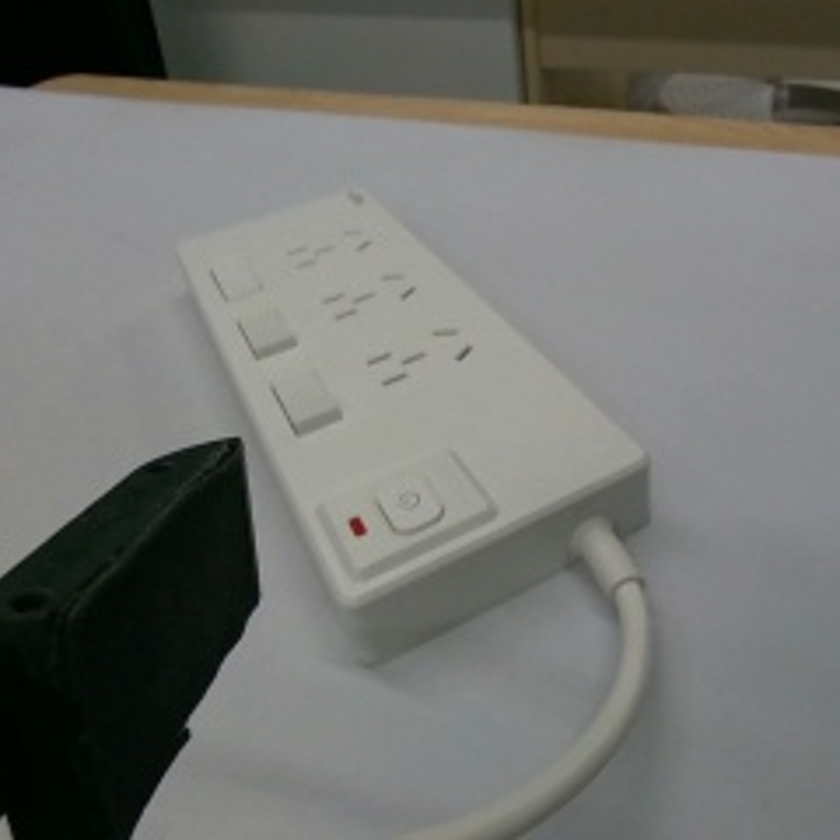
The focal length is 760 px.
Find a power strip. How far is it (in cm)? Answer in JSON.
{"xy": [449, 456], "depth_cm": 19.9}
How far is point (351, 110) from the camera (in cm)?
55.6
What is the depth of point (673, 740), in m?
0.166
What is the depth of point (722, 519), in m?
0.211
